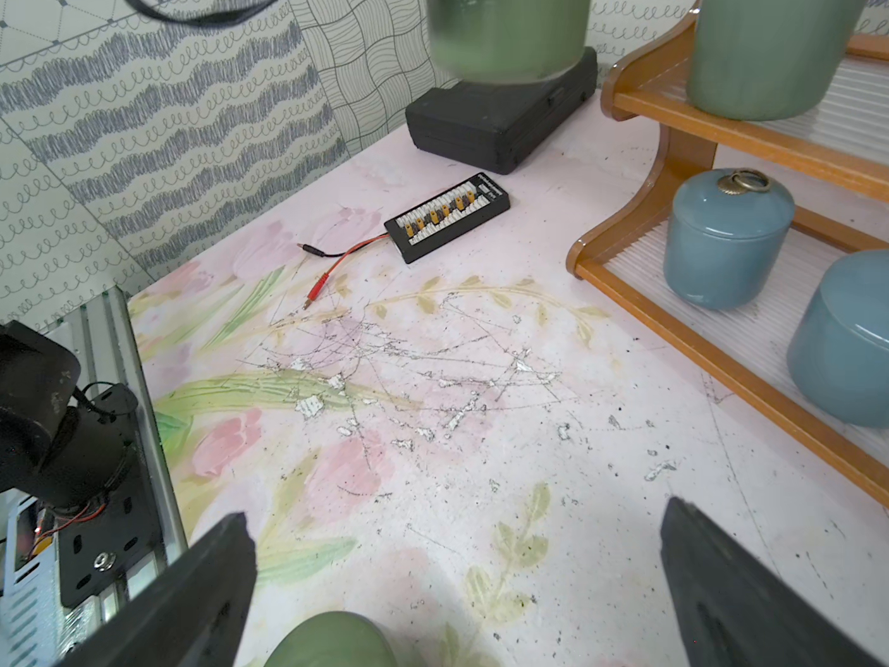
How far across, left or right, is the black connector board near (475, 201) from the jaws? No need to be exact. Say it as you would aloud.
Right: twenty millimetres.
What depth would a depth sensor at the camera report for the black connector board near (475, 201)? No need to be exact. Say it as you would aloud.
Five hundred six millimetres.
